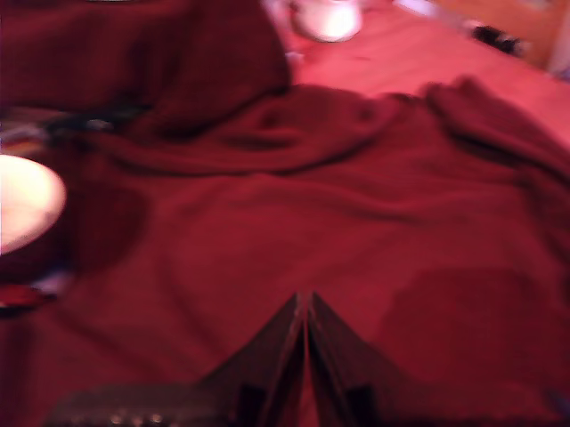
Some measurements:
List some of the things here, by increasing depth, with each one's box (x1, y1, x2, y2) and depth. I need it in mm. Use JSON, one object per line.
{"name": "white round bowl", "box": [0, 155, 66, 261], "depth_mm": 261}
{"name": "dark red cloth", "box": [0, 0, 570, 427], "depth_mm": 352}
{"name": "black plastic object", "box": [40, 104, 148, 144], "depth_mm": 355}
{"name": "white round bowl", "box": [296, 0, 362, 43], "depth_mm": 567}

